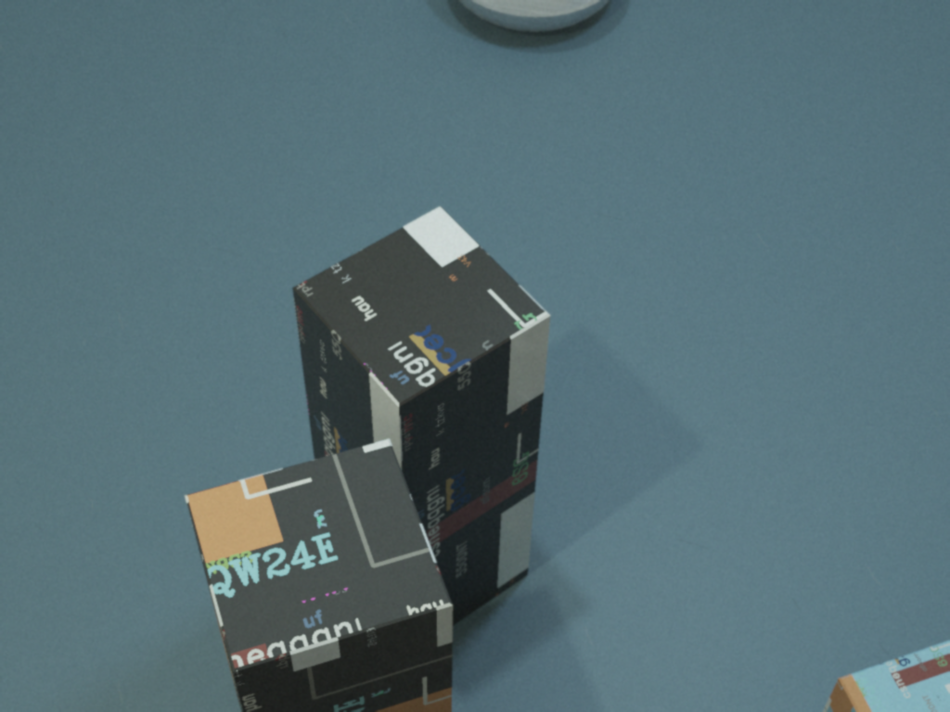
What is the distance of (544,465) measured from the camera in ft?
2.487

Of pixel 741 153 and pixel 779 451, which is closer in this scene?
pixel 779 451

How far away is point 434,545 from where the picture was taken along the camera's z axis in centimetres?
63.3

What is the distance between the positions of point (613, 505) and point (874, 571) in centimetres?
12.7

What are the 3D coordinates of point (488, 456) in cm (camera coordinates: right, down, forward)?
(0.5, 4.0, 60.9)

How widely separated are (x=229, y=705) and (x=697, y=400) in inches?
11.04

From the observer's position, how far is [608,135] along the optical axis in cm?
89.8

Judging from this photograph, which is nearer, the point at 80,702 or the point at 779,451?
the point at 80,702

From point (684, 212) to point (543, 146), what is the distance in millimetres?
94

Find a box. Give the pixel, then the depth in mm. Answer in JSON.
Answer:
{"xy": [435, 390], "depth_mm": 546}

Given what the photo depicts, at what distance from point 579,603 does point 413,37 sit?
0.401 meters

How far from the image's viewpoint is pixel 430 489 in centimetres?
59.5

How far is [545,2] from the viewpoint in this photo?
96.2cm

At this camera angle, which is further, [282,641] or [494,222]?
[494,222]

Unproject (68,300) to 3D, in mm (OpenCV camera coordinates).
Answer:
(-218, -30, 817)

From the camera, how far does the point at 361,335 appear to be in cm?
55.5

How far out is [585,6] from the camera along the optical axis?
3.010 ft

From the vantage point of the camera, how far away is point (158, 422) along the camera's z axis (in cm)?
77.0
